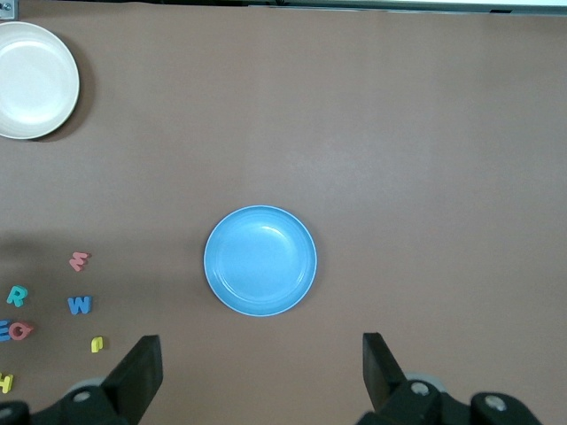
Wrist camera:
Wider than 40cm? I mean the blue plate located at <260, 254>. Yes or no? no
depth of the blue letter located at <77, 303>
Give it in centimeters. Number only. 61.8
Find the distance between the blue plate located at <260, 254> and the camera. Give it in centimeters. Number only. 62.0
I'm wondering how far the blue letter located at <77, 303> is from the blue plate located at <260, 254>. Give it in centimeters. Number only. 34.5
